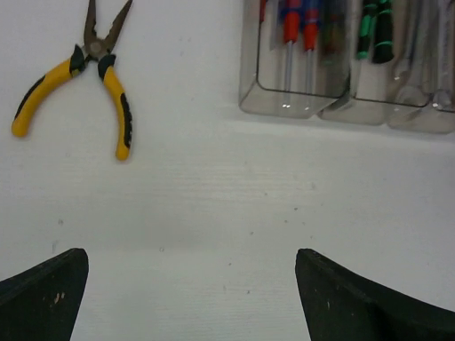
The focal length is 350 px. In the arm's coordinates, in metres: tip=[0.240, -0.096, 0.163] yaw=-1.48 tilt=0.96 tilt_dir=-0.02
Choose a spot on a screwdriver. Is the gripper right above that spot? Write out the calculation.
Screwdriver: at (291, 35)
Going straight down, the gripper lands at: (171, 248)
Error right in the picture ~ 0.110 m
Error up in the picture ~ 0.198 m
Picture right, in the arm's axes = (cos(yaw), sin(yaw)) = (cos(-1.48), sin(-1.48)) = (0.091, -0.996)
Picture up, in the arm's axes = (-sin(yaw), cos(yaw)) = (0.996, 0.091)
Move = error right * picture right + error up * picture up = 0.110 * (0.091, -0.996) + 0.198 * (0.996, 0.091) = (0.207, -0.092) m
Goal = tip + move = (0.240, -0.096) + (0.207, -0.092) = (0.447, -0.188) m
Length of the move = sqrt(0.207**2 + (-0.092)**2) = 0.227 m
Lined up (within 0.02 m)? 0.227 >= 0.02, so no
